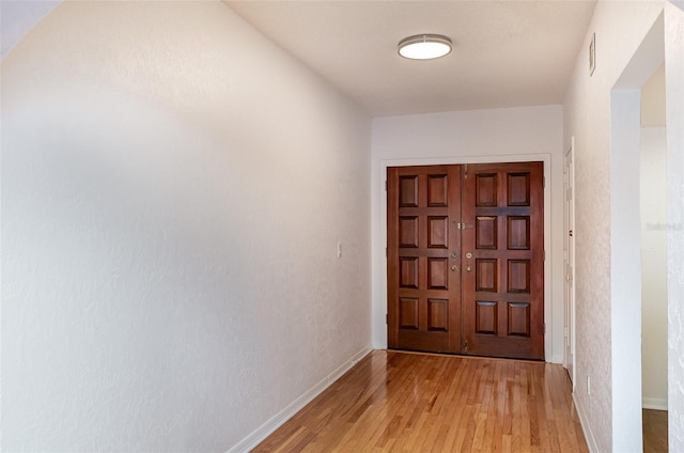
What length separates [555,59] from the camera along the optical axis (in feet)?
11.8

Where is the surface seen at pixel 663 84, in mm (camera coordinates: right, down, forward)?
(2070, -913, 3199)

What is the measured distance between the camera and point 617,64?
216 centimetres

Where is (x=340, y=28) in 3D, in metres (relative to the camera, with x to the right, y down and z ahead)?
(-0.01, -1.21, 3.03)

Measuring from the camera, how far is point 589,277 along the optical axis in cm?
299

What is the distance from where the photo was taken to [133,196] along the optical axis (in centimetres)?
209

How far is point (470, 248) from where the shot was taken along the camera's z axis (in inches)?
203

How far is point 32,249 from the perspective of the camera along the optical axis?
1.64 m

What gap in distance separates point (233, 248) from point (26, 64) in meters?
1.43

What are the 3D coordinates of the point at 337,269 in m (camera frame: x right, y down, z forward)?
(-0.04, 0.39, 4.43)

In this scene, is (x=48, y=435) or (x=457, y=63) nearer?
(x=48, y=435)

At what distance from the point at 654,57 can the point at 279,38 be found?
7.06 ft

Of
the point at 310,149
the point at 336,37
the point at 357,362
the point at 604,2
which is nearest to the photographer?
the point at 604,2

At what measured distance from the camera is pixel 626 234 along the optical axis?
7.37 feet

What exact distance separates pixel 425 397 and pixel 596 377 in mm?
1436

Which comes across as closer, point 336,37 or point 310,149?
point 336,37

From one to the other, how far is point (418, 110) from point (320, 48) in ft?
6.56

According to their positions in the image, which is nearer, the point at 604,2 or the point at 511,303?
the point at 604,2

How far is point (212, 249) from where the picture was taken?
8.61 feet

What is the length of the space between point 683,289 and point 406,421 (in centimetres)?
243

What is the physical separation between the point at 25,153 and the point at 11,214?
0.20m

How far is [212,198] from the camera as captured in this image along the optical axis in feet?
8.61

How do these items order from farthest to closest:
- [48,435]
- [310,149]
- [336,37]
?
[310,149], [336,37], [48,435]
